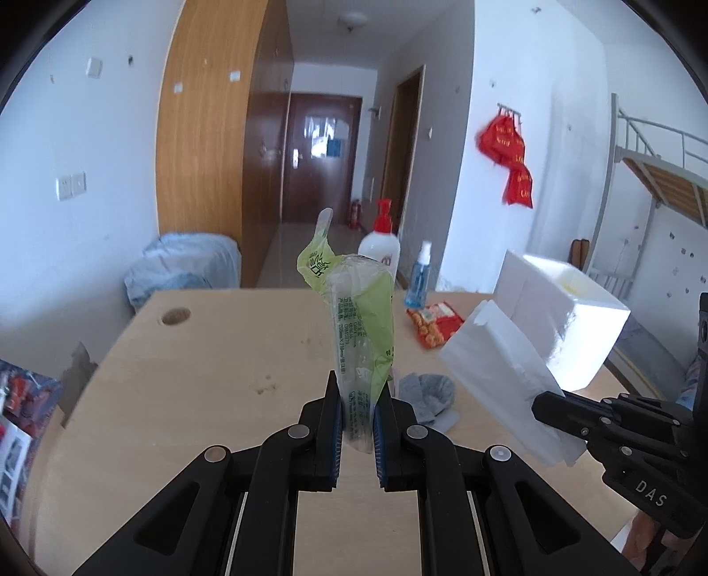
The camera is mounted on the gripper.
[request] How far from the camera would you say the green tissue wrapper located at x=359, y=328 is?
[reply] approximately 4 inches
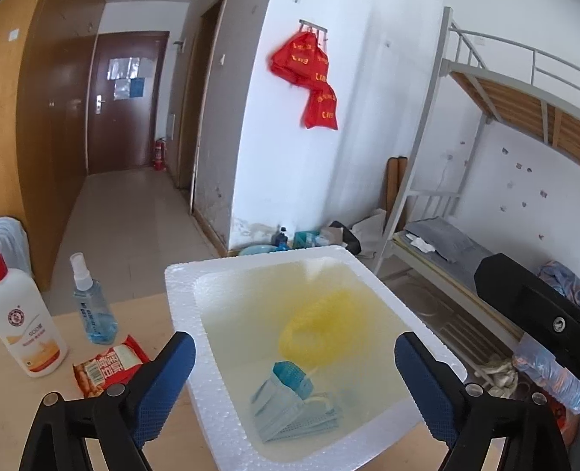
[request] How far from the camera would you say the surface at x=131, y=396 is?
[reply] approximately 2 inches
